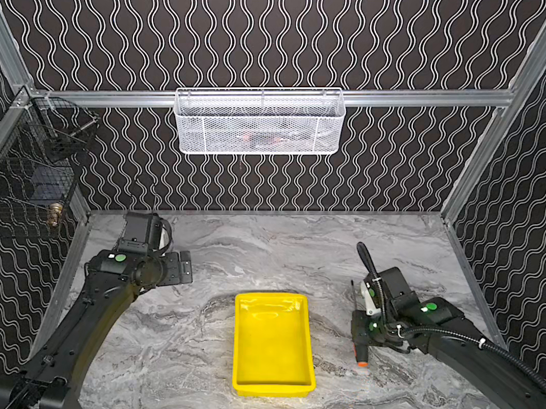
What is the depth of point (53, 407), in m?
0.41
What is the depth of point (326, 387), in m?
0.88
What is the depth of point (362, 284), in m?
1.06
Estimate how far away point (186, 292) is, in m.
1.05
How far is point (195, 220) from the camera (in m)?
1.22
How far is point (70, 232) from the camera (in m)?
1.21
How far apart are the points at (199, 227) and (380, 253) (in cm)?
55.7
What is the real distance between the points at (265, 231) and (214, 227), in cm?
16.0
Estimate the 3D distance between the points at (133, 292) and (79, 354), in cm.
13.5
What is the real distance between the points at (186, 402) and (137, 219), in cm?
45.1
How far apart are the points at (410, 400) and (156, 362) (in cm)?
59.4
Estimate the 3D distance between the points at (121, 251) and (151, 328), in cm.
39.2
